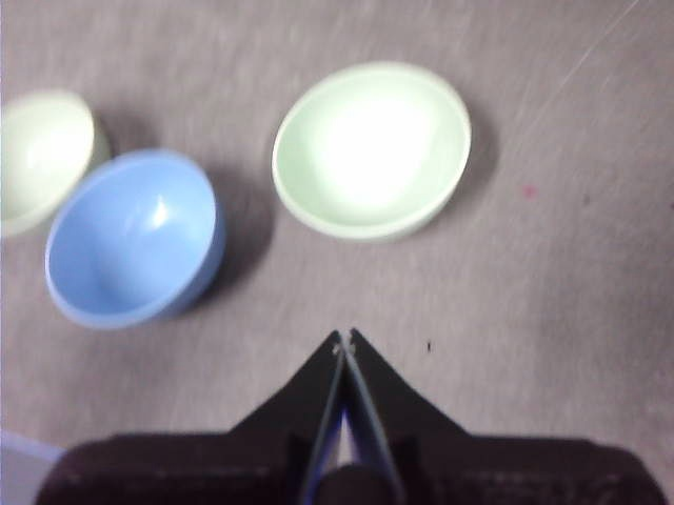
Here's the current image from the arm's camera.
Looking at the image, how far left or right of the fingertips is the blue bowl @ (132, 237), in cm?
left by 18.0 cm

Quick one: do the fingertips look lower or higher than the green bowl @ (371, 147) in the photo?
lower

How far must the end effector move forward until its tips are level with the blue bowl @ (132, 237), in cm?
26.6 cm

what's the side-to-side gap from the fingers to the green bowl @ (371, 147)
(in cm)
right by 2.1 cm

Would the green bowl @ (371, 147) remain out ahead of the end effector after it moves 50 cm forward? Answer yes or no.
no

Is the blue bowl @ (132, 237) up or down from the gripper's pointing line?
down

